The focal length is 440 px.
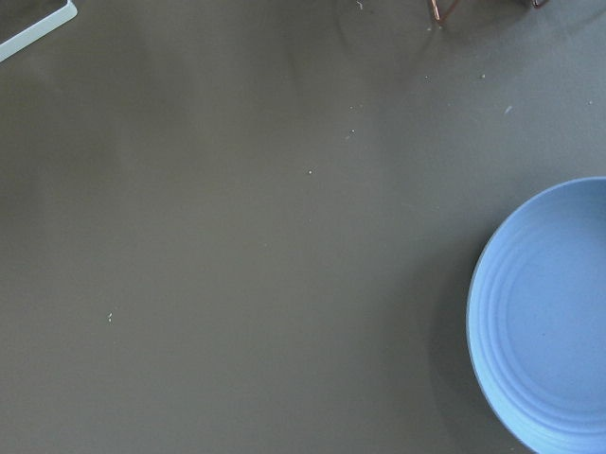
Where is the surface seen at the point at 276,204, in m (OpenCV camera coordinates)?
(-0.022, -0.020, 0.345)

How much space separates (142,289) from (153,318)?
2.3 centimetres

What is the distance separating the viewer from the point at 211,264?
0.338 metres

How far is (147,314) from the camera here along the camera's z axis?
33.2 cm

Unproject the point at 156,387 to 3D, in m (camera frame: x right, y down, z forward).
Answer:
(-0.109, 0.118, 0.329)

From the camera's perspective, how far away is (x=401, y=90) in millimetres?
360

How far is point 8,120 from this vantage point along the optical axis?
33.4cm

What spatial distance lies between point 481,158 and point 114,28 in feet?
1.023

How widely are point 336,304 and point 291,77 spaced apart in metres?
0.185

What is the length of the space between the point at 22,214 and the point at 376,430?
0.315 metres

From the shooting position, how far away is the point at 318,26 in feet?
1.177

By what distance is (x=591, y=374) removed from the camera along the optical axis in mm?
349

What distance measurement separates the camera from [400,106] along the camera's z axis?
14.14 inches

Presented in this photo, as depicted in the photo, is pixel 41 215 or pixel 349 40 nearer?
pixel 41 215

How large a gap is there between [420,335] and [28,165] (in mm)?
329

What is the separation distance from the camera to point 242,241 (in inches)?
13.44

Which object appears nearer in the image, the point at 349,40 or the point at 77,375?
the point at 77,375

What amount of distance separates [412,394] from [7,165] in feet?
1.170

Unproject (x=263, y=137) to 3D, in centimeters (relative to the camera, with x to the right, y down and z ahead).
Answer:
(-3.1, -7.3, 34.9)

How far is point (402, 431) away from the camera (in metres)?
0.340
